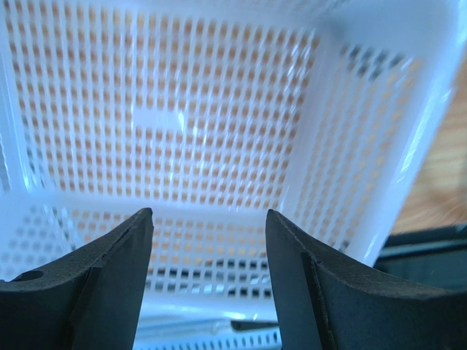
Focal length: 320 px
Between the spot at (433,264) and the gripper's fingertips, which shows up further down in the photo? the spot at (433,264)
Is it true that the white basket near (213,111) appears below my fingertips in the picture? no
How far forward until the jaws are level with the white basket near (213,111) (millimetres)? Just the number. 150
